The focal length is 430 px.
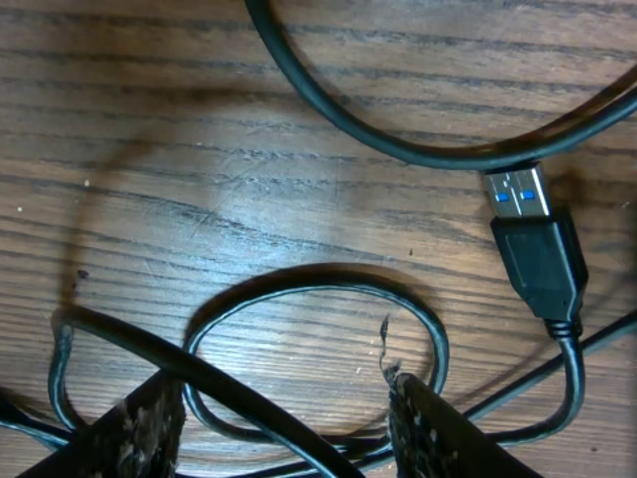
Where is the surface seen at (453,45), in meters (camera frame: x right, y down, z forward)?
(0.027, -0.039, 0.088)

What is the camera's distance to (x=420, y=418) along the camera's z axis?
74 millimetres

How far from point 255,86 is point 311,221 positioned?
1.44 inches

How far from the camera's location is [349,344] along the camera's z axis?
0.14 m

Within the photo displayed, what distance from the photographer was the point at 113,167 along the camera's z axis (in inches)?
3.80

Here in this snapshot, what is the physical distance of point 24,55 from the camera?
0.264 feet

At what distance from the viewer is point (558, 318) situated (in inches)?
4.92

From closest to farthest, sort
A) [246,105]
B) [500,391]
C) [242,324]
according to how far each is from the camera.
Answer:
[246,105] → [242,324] → [500,391]

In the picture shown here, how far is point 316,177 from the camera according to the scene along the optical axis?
0.339 ft

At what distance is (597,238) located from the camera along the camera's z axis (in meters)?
0.12

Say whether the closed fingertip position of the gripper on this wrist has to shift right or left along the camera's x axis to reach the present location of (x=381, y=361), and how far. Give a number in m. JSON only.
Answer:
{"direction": "right", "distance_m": 0.029}

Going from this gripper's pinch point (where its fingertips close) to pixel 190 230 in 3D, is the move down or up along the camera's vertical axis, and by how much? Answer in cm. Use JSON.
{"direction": "up", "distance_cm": 3.6}

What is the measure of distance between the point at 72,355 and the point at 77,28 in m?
0.10

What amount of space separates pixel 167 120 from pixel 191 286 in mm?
49

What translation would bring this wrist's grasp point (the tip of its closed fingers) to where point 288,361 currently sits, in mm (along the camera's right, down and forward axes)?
(-3, 7, 50)

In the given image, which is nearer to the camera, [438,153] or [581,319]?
[438,153]

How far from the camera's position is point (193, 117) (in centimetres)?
9.2

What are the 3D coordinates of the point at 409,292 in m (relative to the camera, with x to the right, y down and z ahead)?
(0.027, 0.016, 0.130)

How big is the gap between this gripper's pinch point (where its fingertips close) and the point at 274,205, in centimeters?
4.4

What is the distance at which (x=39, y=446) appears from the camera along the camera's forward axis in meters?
0.17

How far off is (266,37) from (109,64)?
3.2cm

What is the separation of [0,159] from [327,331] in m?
0.10

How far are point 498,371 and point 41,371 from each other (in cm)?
15.9

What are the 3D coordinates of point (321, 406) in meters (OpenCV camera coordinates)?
(0.001, 0.064, 0.164)

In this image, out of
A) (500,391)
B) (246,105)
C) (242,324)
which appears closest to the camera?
(246,105)

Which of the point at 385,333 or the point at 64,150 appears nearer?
the point at 64,150

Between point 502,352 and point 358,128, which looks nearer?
point 358,128
